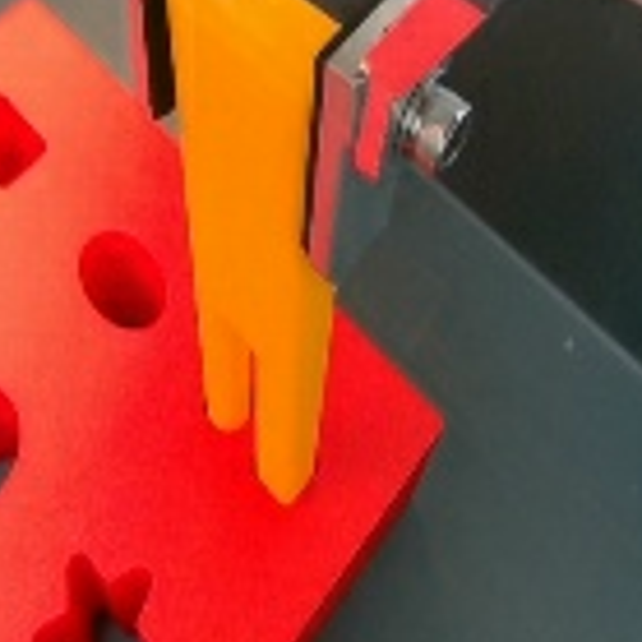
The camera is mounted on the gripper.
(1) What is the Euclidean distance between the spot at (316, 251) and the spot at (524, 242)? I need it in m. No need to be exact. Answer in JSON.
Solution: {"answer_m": 0.23}
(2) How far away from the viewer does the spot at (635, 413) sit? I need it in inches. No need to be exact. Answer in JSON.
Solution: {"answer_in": 13}
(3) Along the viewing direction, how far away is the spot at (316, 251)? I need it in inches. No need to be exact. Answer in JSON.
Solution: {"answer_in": 5}
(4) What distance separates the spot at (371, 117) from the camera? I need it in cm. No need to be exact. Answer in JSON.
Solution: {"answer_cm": 11}
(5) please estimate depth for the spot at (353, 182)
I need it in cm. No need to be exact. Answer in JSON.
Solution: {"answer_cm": 12}
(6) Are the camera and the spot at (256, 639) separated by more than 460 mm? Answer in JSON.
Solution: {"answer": false}
